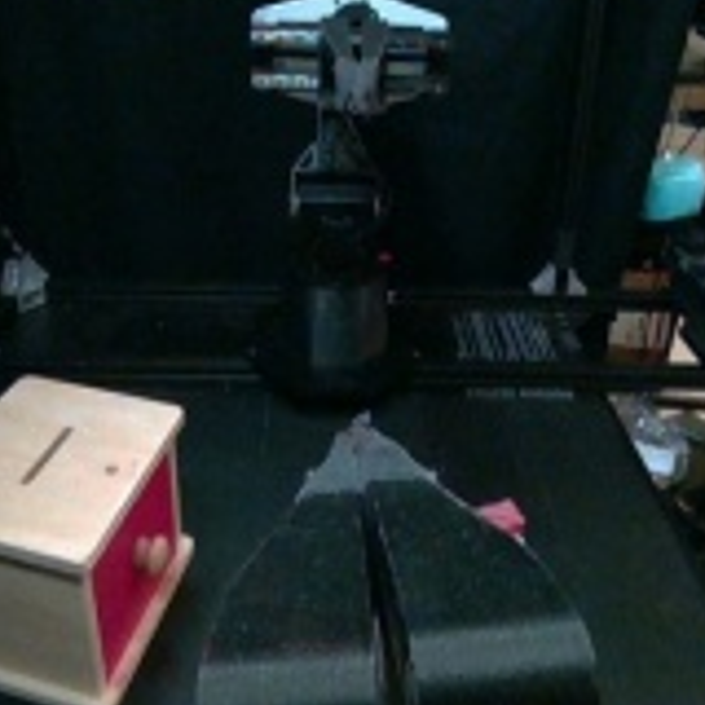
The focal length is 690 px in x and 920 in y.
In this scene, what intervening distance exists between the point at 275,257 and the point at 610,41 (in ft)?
1.619

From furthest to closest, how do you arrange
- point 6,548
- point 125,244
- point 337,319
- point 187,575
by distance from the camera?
1. point 125,244
2. point 337,319
3. point 187,575
4. point 6,548

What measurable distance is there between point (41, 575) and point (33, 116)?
0.627 m

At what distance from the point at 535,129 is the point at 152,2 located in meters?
0.512

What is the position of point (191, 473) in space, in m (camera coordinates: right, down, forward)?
(-0.151, 0.086, 0.648)

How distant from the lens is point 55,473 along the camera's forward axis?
0.469 metres

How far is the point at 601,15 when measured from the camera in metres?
0.864

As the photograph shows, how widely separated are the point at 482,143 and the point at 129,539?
0.641 m

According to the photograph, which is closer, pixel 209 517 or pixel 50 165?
pixel 209 517

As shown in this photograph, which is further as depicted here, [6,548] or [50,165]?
[50,165]

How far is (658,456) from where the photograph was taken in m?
0.966

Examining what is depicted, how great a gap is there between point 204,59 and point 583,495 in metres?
0.610

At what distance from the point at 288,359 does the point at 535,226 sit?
412mm

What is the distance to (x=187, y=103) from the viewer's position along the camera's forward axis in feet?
2.977

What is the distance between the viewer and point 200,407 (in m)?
0.729

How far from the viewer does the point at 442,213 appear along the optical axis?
0.964 meters

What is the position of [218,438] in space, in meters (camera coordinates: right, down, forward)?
(-0.134, 0.065, 0.689)

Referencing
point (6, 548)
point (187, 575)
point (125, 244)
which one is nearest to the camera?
point (6, 548)

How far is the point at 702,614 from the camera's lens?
0.546 meters

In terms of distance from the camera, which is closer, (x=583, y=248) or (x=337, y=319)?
(x=337, y=319)

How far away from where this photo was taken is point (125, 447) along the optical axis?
1.616 feet

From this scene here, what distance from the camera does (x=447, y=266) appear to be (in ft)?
3.246

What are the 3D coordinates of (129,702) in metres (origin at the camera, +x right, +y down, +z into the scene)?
(-0.153, 0.181, 0.471)
